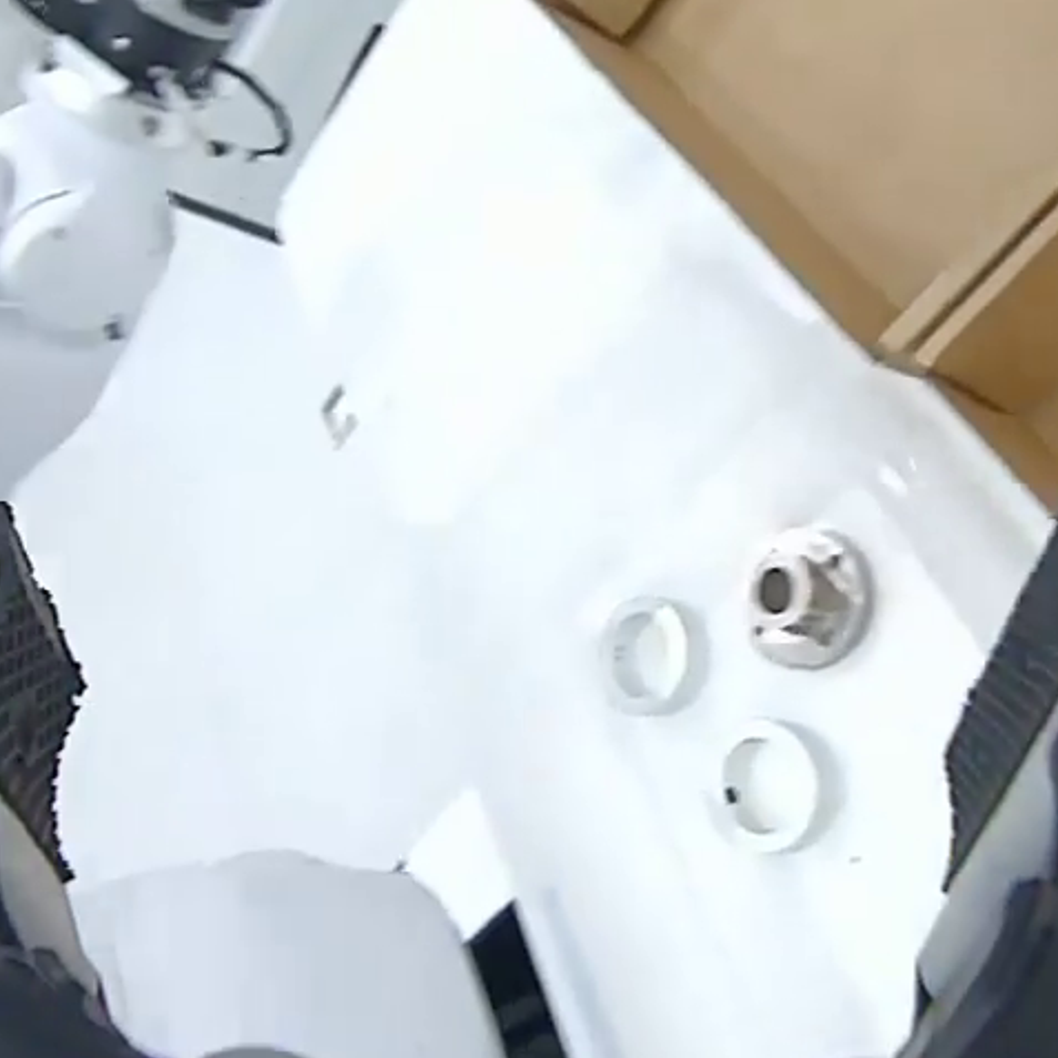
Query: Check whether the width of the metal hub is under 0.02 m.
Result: No.
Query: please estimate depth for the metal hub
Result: 0.397 m.
